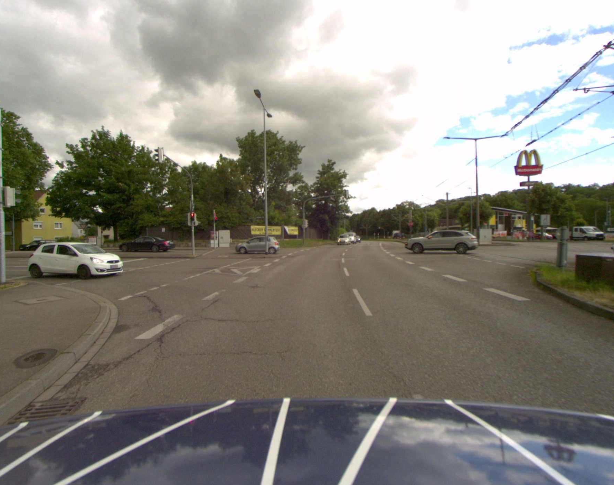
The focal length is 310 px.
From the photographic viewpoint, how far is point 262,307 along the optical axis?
7.55 metres

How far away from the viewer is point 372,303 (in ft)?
26.0

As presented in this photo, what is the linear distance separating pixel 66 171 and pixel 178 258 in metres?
28.2

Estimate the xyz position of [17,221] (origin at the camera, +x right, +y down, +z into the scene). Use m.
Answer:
(-51.60, -3.71, 52.71)

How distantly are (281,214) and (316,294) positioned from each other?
1271 inches

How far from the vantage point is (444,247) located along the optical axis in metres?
23.1

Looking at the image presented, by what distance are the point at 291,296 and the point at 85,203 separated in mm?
36684

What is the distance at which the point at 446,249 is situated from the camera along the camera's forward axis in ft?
75.9

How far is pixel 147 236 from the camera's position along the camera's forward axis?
113ft

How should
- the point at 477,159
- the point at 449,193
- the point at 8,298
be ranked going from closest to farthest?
1. the point at 8,298
2. the point at 477,159
3. the point at 449,193

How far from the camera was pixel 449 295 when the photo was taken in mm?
8716

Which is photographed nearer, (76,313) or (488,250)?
(76,313)

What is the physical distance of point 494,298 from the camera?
807 centimetres

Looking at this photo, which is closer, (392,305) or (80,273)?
(392,305)

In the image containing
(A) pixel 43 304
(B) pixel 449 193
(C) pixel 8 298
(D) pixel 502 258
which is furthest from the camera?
(B) pixel 449 193

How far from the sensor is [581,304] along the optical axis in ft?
21.9

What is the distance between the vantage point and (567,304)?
670 centimetres

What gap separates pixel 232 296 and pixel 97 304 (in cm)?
357

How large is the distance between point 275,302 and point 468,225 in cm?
7681

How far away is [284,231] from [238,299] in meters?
29.7

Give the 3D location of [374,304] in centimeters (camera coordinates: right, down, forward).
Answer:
(161, 150, 775)

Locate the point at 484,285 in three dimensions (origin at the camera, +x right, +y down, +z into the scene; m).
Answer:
(5.38, 1.32, 10.01)

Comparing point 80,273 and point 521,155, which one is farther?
point 521,155
